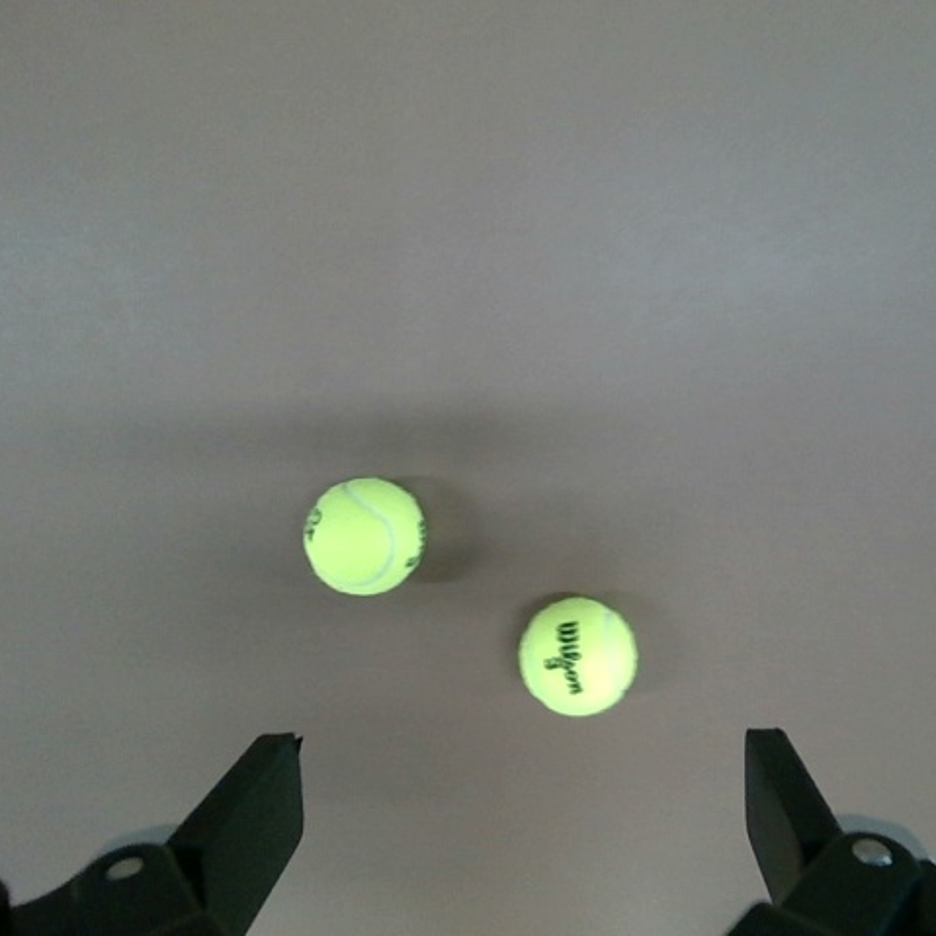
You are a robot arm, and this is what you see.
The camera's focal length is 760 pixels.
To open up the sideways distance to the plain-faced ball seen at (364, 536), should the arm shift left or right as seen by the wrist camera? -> right
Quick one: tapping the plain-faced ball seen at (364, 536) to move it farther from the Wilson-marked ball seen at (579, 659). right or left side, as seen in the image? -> right
